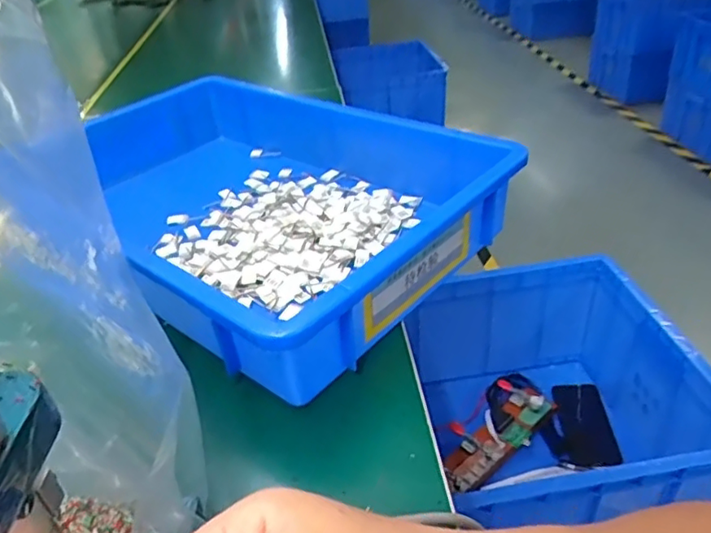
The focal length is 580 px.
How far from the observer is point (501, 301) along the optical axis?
0.981 metres

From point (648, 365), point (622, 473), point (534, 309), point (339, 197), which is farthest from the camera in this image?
point (534, 309)

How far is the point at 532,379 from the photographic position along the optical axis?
102.9cm

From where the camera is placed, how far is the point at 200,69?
1635mm

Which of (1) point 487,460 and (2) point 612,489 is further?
(1) point 487,460

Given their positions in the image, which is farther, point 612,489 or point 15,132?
point 612,489

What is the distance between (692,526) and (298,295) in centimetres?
28.6

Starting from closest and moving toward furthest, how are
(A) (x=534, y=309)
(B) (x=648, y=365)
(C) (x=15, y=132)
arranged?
(C) (x=15, y=132)
(B) (x=648, y=365)
(A) (x=534, y=309)

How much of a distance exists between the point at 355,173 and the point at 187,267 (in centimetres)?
19.7

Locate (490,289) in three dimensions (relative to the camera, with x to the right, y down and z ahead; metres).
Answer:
(0.221, 0.038, 0.950)

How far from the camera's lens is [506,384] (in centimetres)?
98.3

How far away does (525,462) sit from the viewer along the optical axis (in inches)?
35.48

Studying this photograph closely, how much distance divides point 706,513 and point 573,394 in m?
0.779

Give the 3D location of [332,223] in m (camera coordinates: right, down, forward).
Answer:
(-0.021, -0.039, 0.512)

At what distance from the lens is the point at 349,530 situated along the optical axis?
208mm

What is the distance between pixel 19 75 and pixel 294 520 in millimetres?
418

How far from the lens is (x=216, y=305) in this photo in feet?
1.101

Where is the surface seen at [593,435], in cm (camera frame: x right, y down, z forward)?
(42.2, 30.0, 102.8)

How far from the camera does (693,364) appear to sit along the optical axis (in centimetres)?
78.0

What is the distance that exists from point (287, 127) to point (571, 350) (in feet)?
2.400

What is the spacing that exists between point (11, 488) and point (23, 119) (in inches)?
15.69

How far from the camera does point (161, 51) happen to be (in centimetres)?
151.4

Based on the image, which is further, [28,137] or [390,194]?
[390,194]
